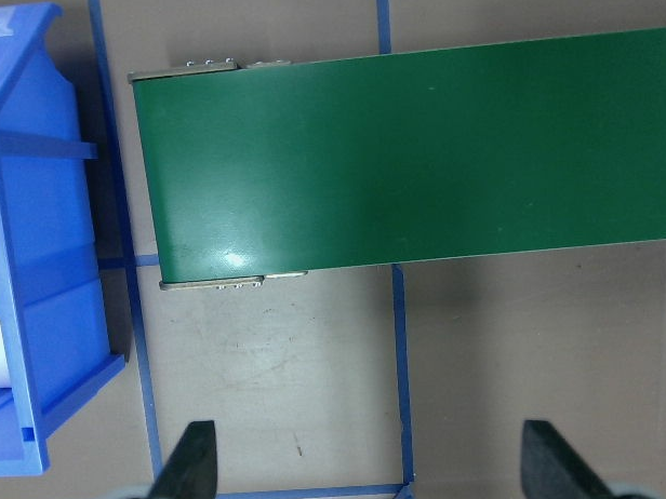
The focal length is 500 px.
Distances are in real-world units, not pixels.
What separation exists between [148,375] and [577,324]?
0.397 m

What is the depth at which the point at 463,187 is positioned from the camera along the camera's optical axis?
0.367m

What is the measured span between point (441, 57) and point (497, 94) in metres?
0.048

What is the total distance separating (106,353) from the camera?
1.492ft

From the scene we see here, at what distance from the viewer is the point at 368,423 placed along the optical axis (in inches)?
18.58

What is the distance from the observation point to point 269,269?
37.9cm

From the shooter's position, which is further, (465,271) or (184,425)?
(184,425)

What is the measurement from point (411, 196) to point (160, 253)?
7.63 inches

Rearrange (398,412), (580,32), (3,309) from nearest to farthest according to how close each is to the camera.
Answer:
(3,309) → (580,32) → (398,412)

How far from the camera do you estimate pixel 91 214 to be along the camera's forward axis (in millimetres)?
440

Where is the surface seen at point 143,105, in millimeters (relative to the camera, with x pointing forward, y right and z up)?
(363, -137, 104)

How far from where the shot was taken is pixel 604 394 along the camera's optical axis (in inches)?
18.19

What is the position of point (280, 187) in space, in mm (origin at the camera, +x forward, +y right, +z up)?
(371, -39, 46)

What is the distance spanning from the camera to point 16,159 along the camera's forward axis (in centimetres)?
33.5

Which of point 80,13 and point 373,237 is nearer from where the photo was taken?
point 373,237

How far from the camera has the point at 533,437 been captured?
5.36 inches

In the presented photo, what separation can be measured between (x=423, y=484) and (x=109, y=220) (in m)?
0.382

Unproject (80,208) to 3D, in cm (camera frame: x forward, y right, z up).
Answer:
(42.3, -21.3, 3.4)

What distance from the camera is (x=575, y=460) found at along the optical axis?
11.9cm

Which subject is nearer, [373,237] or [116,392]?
[373,237]

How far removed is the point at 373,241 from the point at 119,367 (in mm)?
264

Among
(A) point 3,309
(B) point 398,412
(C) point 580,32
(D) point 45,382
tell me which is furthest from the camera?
(B) point 398,412

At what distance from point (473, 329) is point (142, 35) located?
0.386 metres
